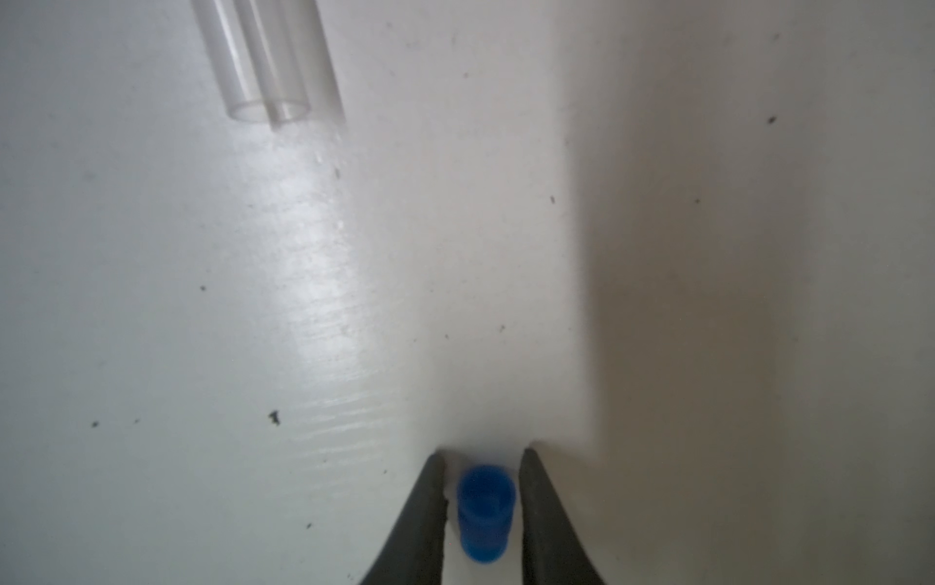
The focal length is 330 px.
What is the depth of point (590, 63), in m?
0.074
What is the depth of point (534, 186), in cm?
8.0
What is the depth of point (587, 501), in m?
0.107
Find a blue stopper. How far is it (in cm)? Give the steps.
Pixel: (485, 486)
Edges: (458, 514), (512, 514)
Size in pixels = 512 − 458 = 54 px
Real size ≈ 1.5 cm
Distance from the camera = focal length × real size ÷ size in pixels = 330 × 1.5 ÷ 54 = 9.2 cm
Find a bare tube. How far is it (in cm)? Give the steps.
Pixel: (245, 31)
Edges: (213, 68), (292, 46)
Size in pixels = √((292 − 213)² + (68 − 46)²) = 82 px
Real size ≈ 1.7 cm
Distance from the camera = focal length × real size ÷ size in pixels = 330 × 1.7 ÷ 82 = 6.8 cm
